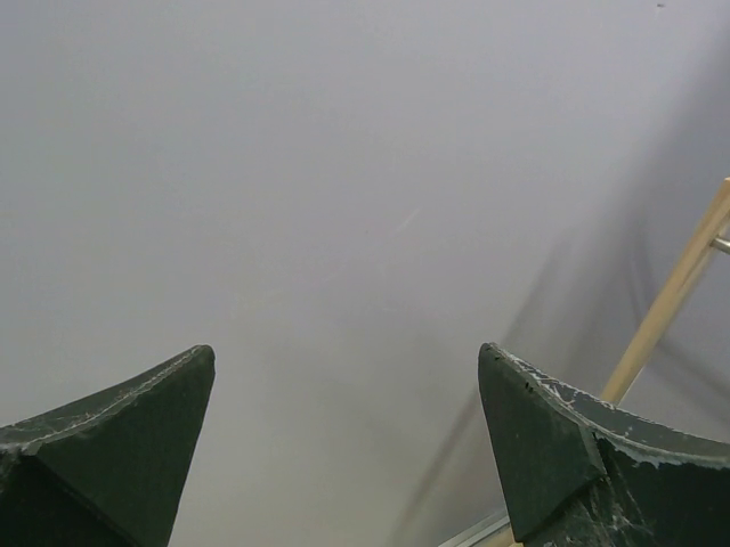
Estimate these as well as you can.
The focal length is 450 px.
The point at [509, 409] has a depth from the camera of 0.12 m.
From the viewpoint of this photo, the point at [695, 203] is 0.48 m away.
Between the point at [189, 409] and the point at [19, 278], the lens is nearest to the point at [189, 409].
